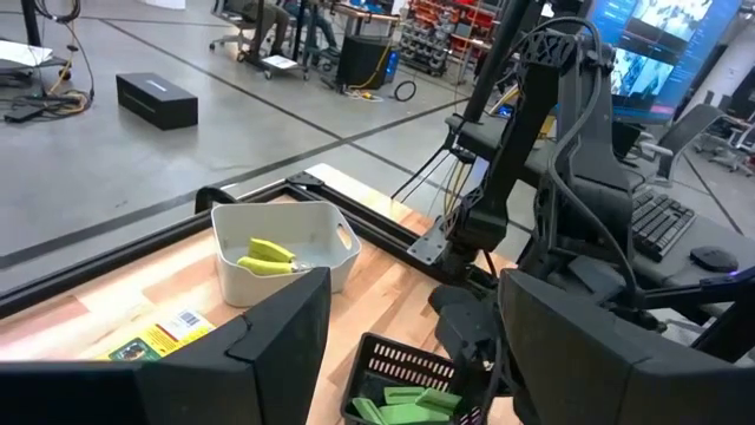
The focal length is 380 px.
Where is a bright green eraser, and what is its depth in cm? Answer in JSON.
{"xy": [437, 400], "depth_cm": 43.9}
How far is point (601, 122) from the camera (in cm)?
37.5
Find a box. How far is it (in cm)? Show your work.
Location: (150, 96)
Opposite edges: (117, 79), (196, 122)
Size in pixels = √((196 - 117)² + (122 - 79)²) = 90 px
Real size ≈ 58.9 cm
Depth = focal length × real size / size in pixels = 380 × 58.9 / 90 = 248.7 cm
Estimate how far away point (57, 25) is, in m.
3.334
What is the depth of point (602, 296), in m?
0.272
